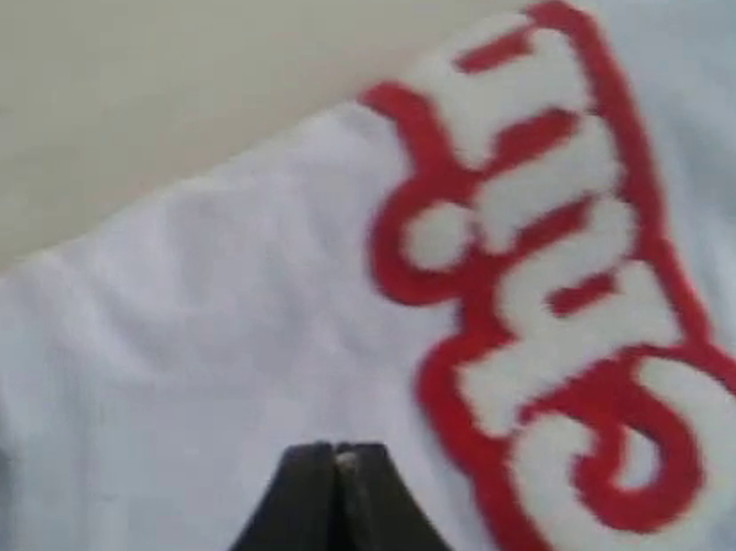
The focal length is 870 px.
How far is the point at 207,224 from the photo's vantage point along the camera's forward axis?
0.251m

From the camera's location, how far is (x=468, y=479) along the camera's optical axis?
255mm

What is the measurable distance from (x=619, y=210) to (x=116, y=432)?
0.162 m

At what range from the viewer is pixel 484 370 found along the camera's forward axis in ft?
0.849

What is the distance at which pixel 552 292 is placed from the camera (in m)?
0.265

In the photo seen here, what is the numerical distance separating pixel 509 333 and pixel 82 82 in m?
0.144

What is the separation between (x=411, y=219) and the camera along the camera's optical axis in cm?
25.3

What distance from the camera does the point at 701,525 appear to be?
267mm

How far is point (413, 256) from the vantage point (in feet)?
0.834

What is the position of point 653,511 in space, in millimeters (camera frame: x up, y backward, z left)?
(-69, -262, -83)

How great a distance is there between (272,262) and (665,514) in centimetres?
13.7

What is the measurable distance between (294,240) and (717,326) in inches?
5.22

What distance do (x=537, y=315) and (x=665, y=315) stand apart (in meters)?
0.041

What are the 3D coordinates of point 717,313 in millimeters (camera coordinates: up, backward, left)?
(-12, -276, -107)

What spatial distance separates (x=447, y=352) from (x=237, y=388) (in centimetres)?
6.2

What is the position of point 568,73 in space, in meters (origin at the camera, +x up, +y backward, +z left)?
(0.062, -0.273, -0.061)

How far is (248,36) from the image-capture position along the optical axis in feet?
0.864

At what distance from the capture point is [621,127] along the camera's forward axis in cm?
27.4
